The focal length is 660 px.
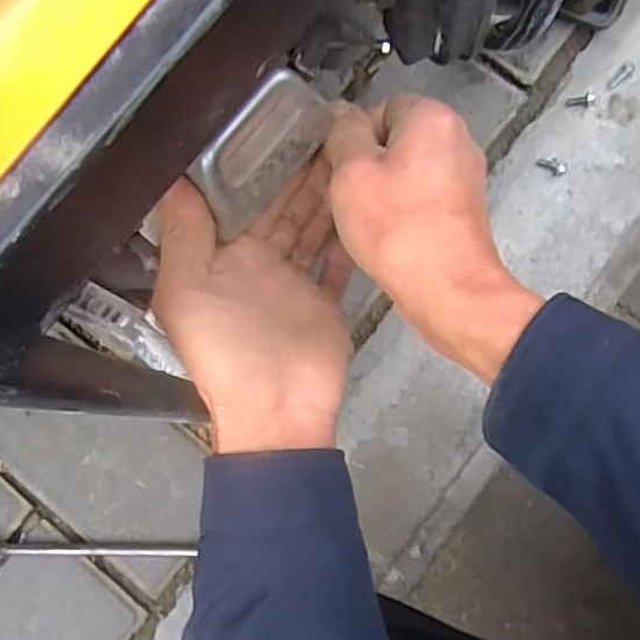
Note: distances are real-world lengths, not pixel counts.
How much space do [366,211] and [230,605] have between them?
0.585ft

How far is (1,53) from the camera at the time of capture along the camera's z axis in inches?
5.78

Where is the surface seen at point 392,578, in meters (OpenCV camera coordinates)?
(0.054, 0.193, 0.488)

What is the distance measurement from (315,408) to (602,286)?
12.40 inches

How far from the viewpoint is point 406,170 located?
28.0 centimetres

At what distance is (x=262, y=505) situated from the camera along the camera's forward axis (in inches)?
10.99

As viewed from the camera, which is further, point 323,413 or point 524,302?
point 323,413

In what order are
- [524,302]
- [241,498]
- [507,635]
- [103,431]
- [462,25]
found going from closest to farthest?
[524,302]
[241,498]
[462,25]
[103,431]
[507,635]

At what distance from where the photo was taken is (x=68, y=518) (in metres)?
0.51

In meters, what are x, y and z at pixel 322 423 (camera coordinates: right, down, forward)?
(0.001, 0.048, 0.301)

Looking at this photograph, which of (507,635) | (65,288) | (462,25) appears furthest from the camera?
(507,635)

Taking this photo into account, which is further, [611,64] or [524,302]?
[611,64]

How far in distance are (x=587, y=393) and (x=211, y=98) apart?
0.534 feet

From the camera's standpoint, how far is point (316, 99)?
0.970ft

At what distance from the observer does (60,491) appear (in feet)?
1.69

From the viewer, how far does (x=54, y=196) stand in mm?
144

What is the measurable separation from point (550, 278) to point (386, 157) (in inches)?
10.78

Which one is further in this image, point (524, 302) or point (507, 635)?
point (507, 635)

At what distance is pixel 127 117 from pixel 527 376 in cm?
17.0

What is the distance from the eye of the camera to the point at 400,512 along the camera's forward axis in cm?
49.2

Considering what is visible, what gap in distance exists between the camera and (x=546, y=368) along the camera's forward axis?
9.51 inches

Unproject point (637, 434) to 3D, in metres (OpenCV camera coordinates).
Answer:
(0.108, 0.039, 0.227)

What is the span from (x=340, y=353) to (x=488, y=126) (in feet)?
1.00
